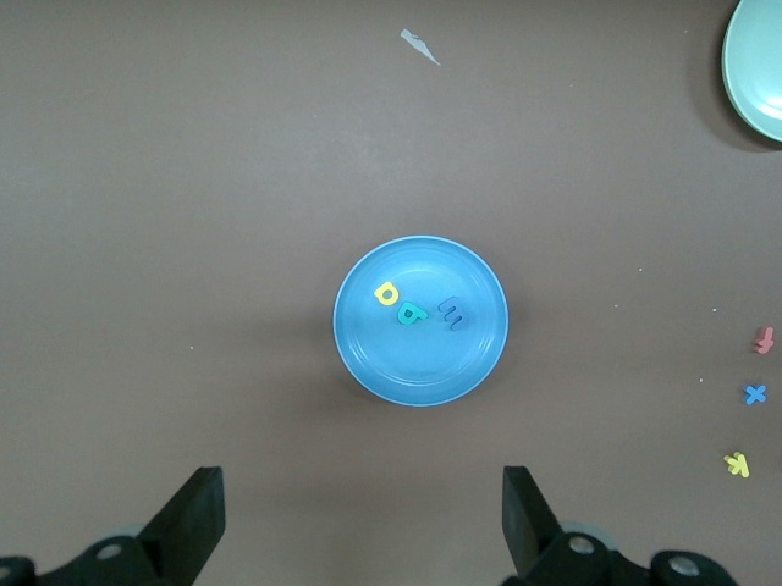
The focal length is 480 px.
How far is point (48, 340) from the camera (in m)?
0.552
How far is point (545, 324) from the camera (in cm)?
56.6
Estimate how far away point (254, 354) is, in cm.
56.2
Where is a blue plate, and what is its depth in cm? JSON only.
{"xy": [419, 308], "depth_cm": 54.8}
